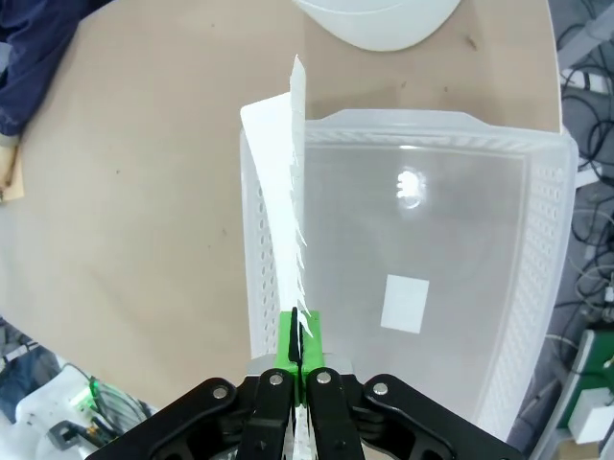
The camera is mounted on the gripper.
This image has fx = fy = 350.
The white perforated basket at <547, 155> and the small white label at <406, 292> differ in depth, and the closer of them is the white perforated basket.
The vector from the small white label at <406, 292> to the white perforated basket at <547, 155> has a length of 0.158 m.
For the small white label at <406, 292>, the width is 0.035 m.
